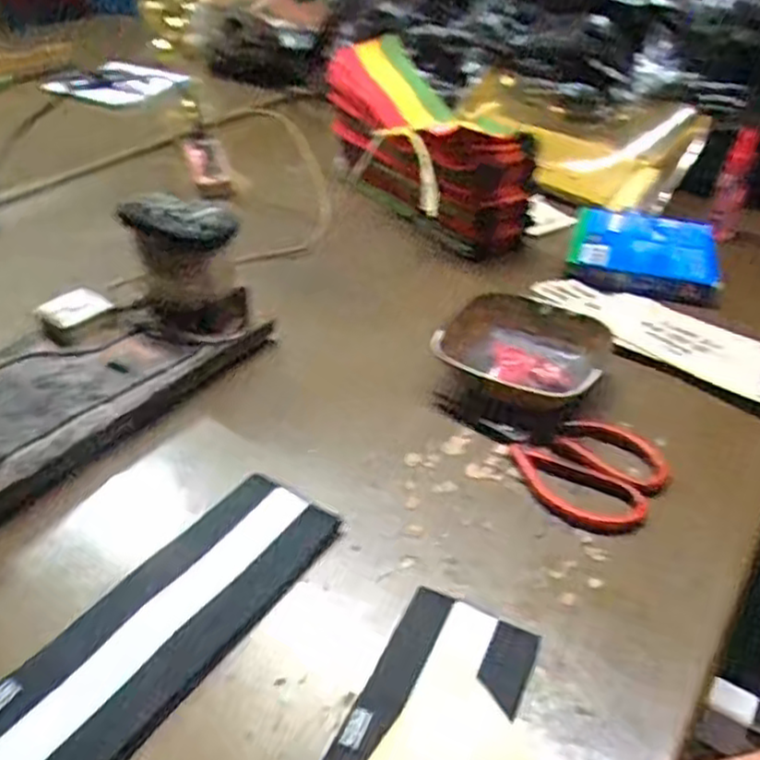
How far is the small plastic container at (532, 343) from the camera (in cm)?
60.7
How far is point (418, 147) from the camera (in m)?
0.77
